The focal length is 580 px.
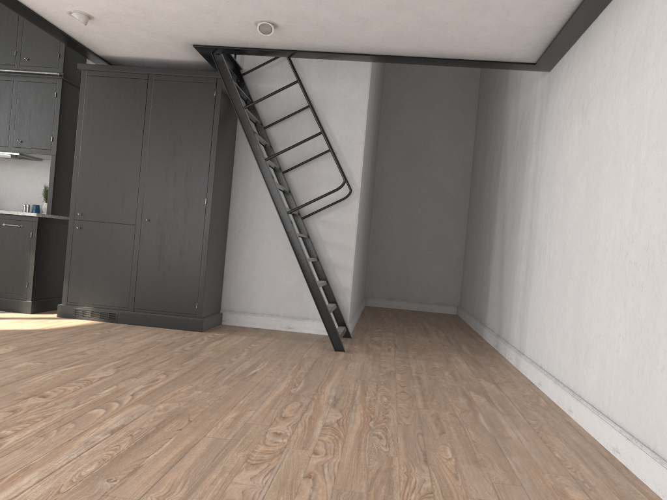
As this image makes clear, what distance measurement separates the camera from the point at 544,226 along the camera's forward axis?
445 cm

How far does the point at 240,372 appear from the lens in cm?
377

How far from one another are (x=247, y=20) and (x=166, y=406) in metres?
2.81

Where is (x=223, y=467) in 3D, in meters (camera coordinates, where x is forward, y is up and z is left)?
(2.17, -0.80, 0.41)

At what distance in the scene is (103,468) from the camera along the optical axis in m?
2.07

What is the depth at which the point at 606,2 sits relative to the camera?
341cm

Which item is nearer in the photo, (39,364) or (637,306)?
(637,306)

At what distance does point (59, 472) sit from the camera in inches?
78.9

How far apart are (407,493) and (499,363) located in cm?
312

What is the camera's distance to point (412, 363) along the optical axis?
4.62 meters

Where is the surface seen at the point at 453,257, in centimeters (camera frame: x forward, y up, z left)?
(916, -4, -191)

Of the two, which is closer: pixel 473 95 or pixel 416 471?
pixel 416 471

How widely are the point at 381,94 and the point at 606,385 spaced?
6599 mm

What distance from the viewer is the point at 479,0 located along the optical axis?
3553 millimetres

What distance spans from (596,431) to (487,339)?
11.0 feet

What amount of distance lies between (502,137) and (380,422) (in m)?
4.61

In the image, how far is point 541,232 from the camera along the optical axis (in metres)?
4.51

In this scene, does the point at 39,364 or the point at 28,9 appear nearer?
the point at 39,364

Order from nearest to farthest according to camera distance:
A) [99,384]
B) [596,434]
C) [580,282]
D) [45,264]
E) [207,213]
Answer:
[596,434] → [99,384] → [580,282] → [207,213] → [45,264]

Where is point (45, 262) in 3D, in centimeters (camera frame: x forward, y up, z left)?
(560, -7, 279)

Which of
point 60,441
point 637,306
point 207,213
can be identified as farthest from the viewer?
point 207,213

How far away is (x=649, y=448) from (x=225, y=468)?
1.76 metres

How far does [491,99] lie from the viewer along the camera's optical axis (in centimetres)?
772
